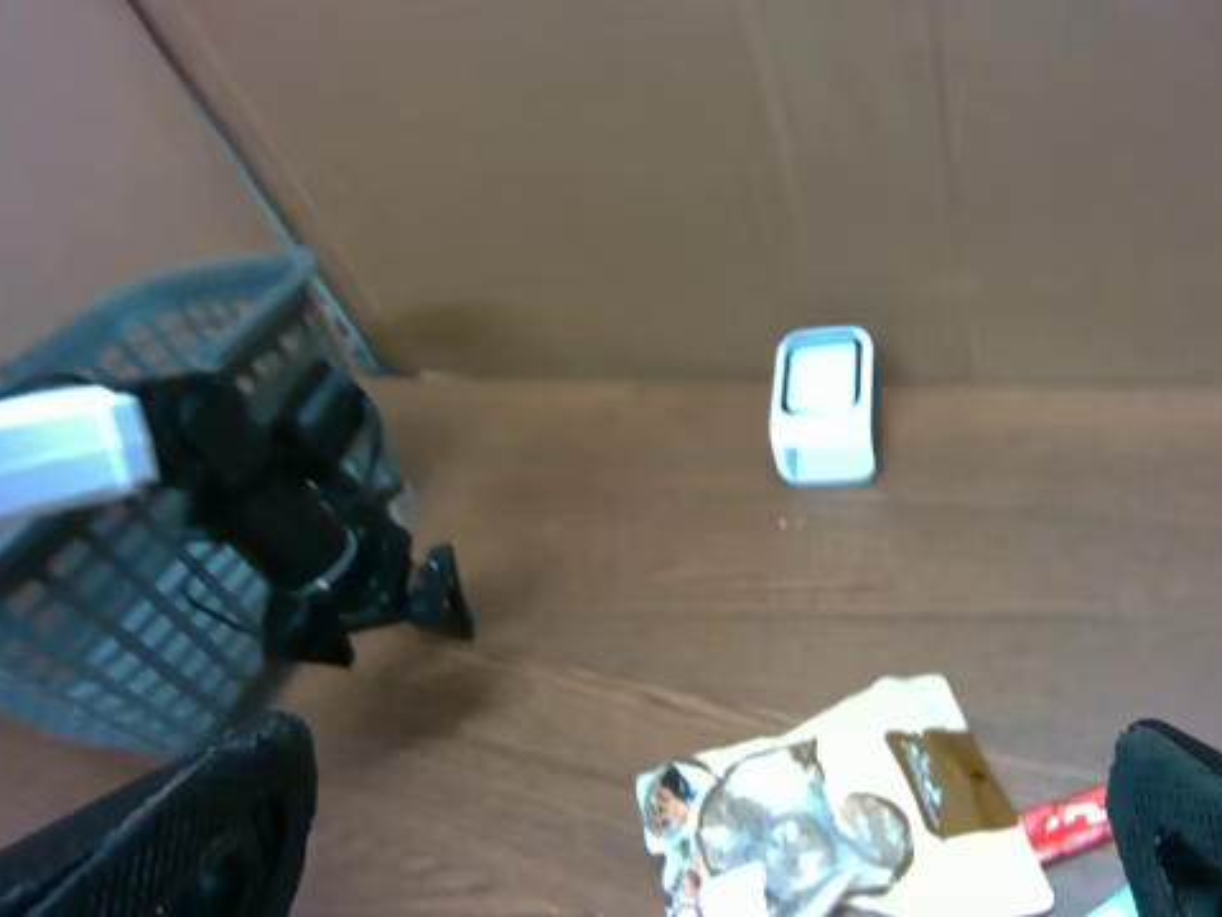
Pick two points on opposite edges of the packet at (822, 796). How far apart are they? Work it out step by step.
Physical span: about 22.9 cm
Edge pixels: (637, 796), (1004, 796)
Span in pixels = 1004 - 637 = 367 px
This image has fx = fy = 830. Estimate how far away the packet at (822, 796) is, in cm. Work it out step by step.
Depth = focal length * physical span / span in pixels = 830 * 22.9 / 367 = 51.8 cm
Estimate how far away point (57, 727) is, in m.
0.684
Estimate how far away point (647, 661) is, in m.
0.666
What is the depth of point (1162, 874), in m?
0.085
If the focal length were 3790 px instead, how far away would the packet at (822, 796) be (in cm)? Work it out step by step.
Depth = focal length * physical span / span in pixels = 3790 * 22.9 / 367 = 236.5 cm
